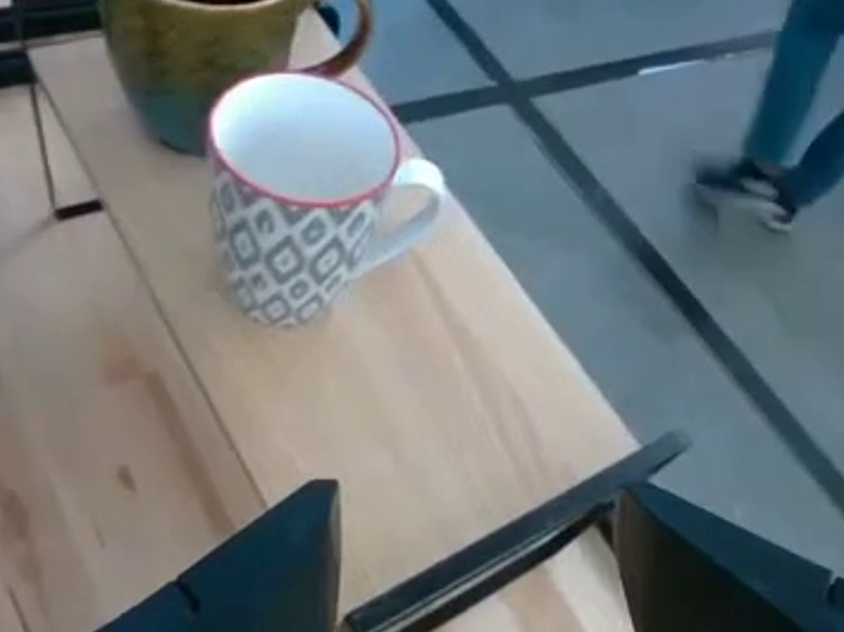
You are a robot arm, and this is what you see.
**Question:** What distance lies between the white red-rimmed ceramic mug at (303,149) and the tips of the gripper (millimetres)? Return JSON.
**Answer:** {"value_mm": 267}

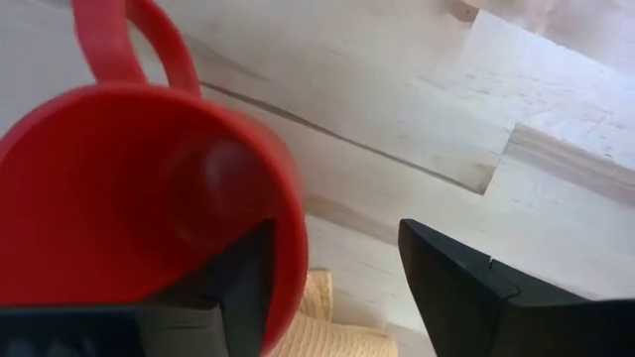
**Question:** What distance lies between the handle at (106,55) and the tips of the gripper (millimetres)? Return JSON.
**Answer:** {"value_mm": 104}

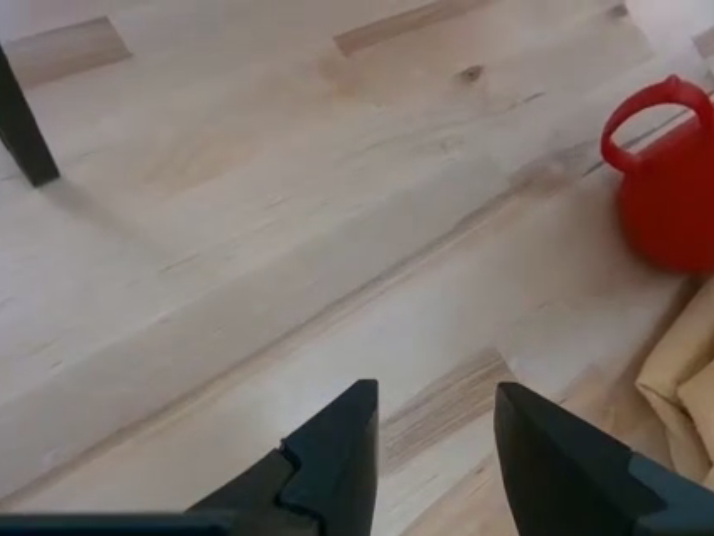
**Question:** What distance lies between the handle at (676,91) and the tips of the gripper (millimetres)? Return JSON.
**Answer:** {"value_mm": 240}

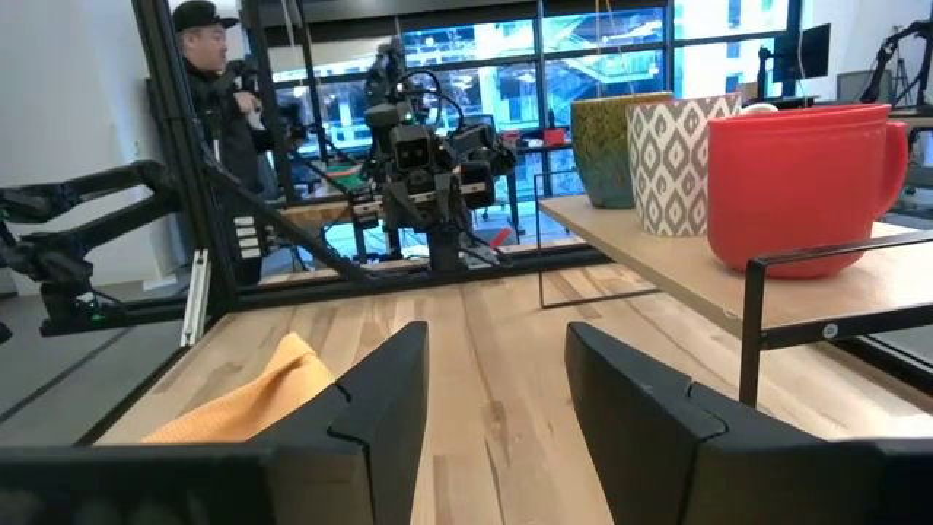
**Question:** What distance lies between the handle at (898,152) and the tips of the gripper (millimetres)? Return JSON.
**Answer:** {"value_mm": 286}

